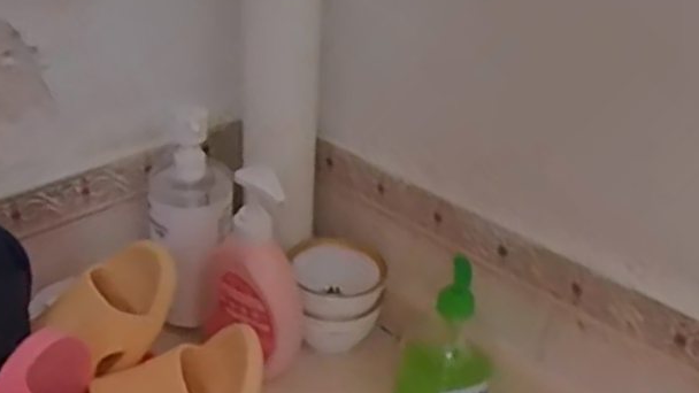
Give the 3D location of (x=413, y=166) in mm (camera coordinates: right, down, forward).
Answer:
(59, -28, 860)

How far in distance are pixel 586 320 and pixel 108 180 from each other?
45.9cm

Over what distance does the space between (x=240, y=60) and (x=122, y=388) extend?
1.269ft

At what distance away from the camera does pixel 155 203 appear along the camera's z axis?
813 mm

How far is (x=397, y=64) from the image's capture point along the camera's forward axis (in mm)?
873

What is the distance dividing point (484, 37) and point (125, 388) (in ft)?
1.462

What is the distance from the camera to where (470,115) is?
2.706 ft

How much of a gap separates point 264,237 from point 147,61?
20.0 centimetres

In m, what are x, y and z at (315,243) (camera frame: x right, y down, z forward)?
(-0.037, 0.048, 0.879)

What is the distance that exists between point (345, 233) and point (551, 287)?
0.240 meters

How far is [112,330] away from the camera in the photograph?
611 mm

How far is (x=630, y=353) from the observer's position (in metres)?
0.711

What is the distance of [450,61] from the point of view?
2.728 feet

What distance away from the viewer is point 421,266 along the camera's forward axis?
2.734ft

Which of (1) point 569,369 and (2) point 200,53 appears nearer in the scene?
(1) point 569,369

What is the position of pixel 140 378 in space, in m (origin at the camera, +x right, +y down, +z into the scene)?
(-0.152, 0.133, 0.606)

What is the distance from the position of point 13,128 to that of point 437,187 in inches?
15.83

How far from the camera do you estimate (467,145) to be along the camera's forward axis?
32.67 inches

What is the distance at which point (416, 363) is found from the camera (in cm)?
76.9
